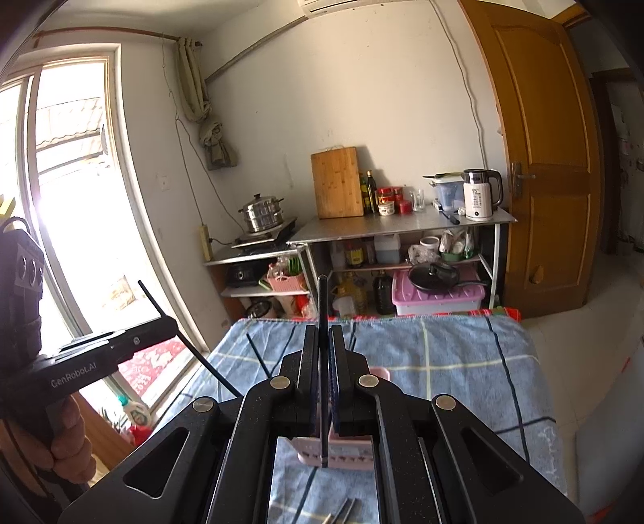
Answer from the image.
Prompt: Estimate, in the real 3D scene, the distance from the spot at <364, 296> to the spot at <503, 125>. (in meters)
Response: 1.42 m

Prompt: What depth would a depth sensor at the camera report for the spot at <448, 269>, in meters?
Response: 1.28 m

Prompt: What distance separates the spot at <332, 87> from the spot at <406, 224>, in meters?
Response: 1.00 m

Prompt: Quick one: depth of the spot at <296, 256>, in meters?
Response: 1.45 m

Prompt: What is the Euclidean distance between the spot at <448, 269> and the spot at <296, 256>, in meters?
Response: 0.89 m

